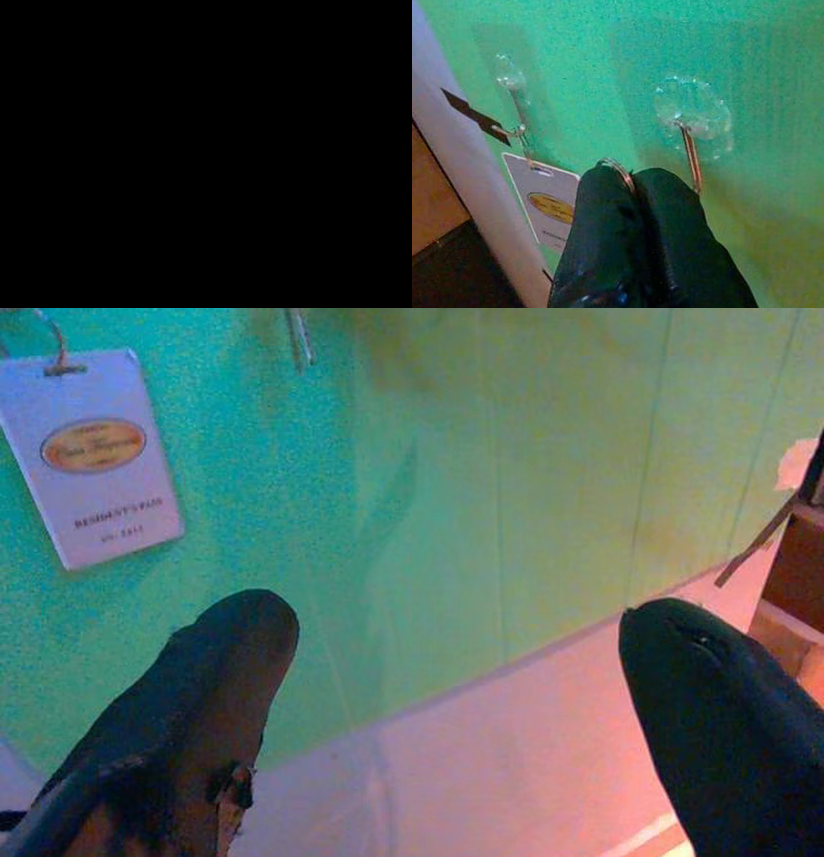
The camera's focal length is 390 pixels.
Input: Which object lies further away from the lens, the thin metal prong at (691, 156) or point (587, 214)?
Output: The thin metal prong at (691, 156)
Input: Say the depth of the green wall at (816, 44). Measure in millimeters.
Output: Approx. 74 mm
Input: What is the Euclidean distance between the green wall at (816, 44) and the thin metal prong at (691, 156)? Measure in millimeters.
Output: Approx. 46 mm
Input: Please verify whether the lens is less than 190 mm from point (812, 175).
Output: Yes
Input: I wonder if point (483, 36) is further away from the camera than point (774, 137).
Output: Yes
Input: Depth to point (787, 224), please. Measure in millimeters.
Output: Approx. 102 mm
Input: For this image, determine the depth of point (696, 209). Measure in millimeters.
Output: Approx. 80 mm
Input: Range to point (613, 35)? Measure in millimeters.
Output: Approx. 108 mm
